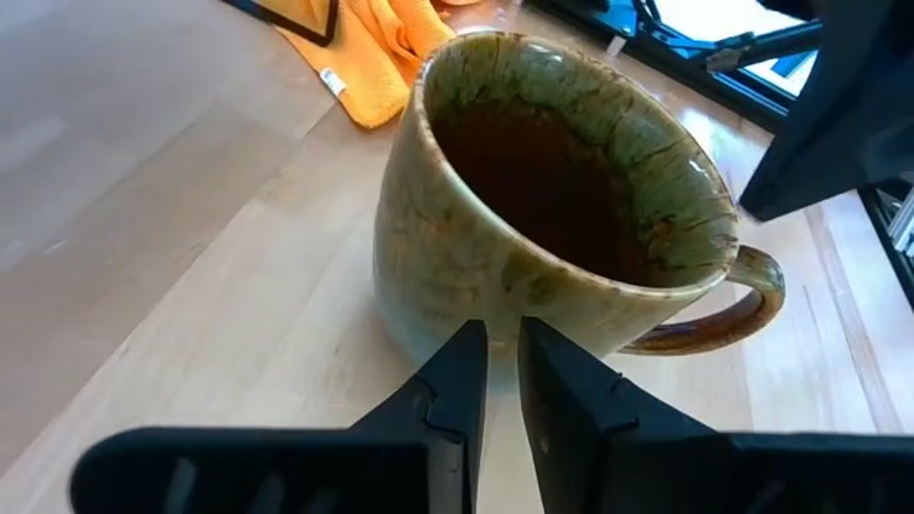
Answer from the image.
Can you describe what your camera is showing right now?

A glazed ceramic mug holding dark liquid stands on a light wooden surface, with black gripper fingers in front of it and an orange cloth behind.

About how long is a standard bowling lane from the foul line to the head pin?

It is about 18.3 meters, or 60 feet, long.

Check whether the brown mug @ (557, 202) sits less than 4.2 cm away from the jaw tips. Reply YES or NO.

NO.

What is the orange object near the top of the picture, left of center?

It is an orange cloth with a small white tag.

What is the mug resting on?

The mug is resting on a light wooden surface.

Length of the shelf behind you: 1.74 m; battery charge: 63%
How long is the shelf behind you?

1.74 m

